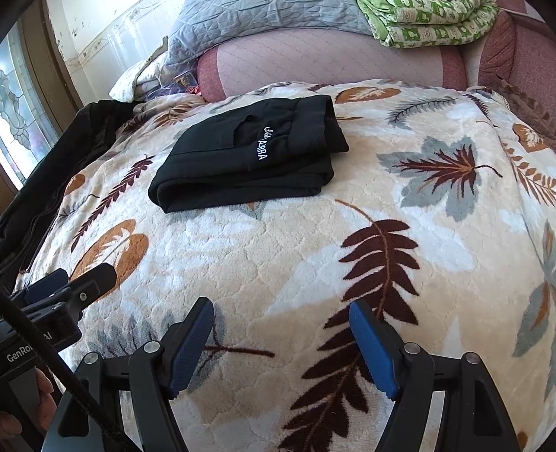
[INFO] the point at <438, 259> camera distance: 13.2 cm
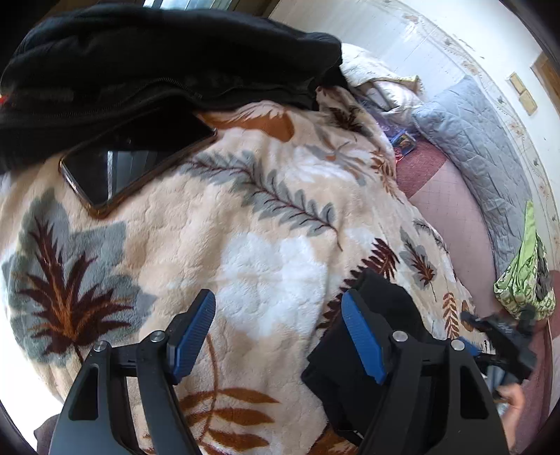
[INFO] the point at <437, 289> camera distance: 34.5 cm
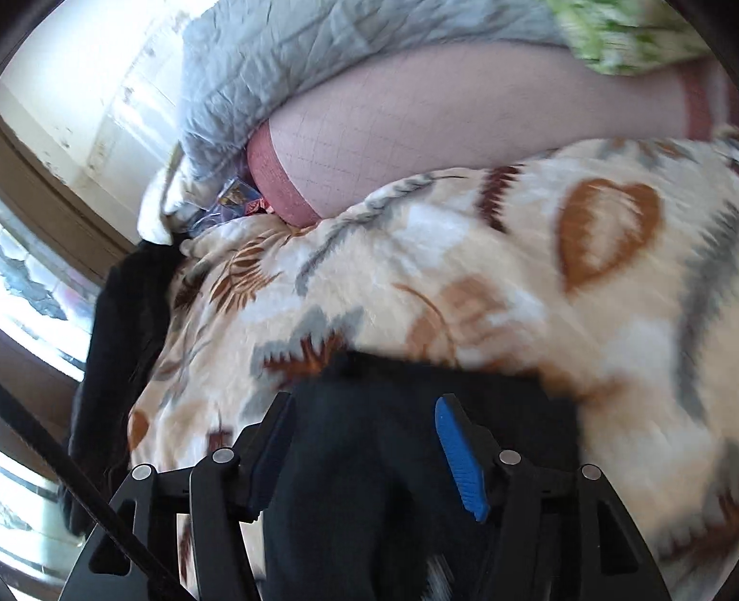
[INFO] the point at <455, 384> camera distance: 16.5 cm
